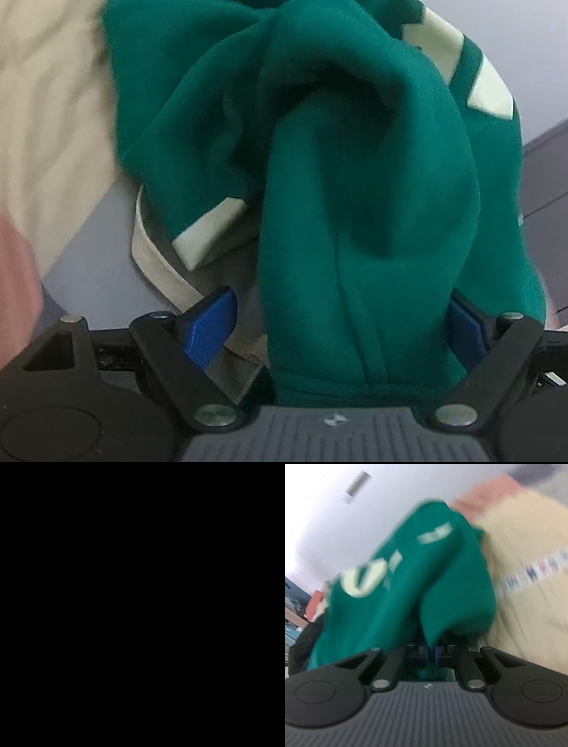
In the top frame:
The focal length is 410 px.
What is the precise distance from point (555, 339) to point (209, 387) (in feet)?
0.26

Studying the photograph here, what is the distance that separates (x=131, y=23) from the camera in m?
0.22

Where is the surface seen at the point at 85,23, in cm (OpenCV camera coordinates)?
(-13.8, -13.4, 22.5)

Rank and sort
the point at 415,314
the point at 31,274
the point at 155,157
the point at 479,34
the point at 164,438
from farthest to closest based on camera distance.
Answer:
the point at 479,34, the point at 155,157, the point at 31,274, the point at 415,314, the point at 164,438

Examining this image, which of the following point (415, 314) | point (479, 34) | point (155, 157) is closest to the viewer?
point (415, 314)

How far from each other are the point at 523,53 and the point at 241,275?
1614mm

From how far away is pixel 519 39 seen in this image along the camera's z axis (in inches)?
50.07

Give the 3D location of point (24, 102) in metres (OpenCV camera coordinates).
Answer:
(-0.140, -0.064, 0.175)

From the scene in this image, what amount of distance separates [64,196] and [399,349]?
0.17 metres

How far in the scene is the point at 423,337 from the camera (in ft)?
0.42

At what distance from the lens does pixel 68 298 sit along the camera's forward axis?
0.561 feet

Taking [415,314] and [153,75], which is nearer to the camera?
[415,314]

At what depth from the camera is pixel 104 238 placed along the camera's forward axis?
0.648 feet

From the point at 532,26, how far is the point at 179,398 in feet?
5.62

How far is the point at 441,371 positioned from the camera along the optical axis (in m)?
0.13

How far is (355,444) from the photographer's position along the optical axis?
0.06 m

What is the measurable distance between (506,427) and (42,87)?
0.795 feet

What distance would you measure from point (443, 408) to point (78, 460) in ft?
0.20

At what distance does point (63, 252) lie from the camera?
7.02 inches

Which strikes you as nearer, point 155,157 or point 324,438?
point 324,438

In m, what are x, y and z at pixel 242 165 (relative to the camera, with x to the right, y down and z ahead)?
(-0.023, -0.035, 0.219)

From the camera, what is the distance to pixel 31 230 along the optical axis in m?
0.17

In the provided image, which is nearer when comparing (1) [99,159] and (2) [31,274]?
(2) [31,274]
